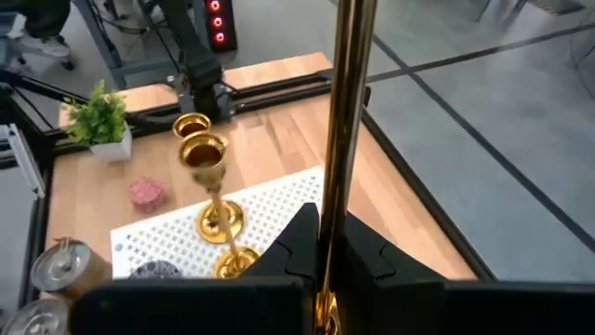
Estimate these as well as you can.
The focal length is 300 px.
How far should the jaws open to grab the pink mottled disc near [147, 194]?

roughly 2.5 inches

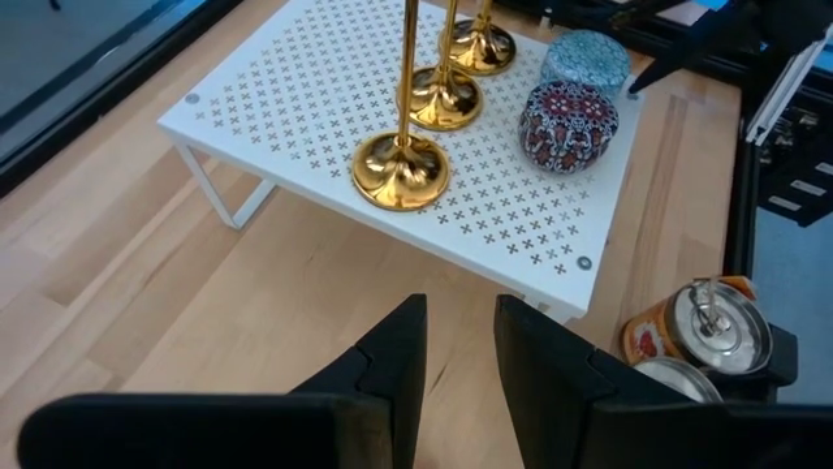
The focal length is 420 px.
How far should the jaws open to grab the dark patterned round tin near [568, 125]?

roughly 2.3 inches

